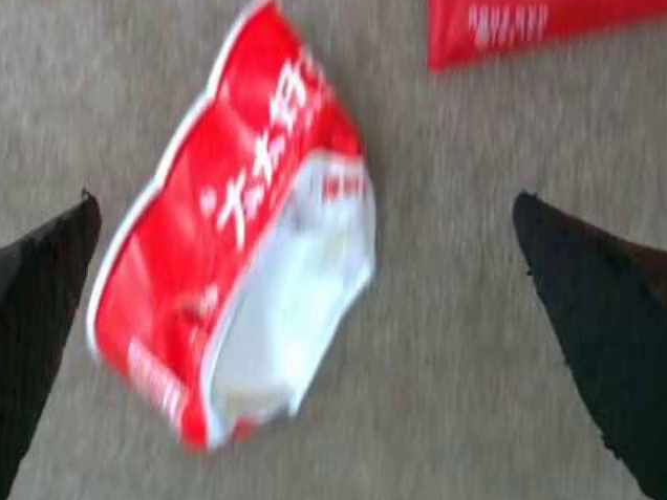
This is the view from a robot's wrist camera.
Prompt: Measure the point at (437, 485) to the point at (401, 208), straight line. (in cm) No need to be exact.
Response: 10cm

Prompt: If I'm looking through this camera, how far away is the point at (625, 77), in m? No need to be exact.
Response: 0.25m

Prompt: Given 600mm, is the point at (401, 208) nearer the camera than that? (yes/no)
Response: yes

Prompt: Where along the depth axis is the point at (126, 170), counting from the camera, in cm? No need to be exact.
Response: 28cm

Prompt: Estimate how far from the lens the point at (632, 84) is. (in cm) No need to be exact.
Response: 25cm

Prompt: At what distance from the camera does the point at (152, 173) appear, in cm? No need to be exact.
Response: 28cm

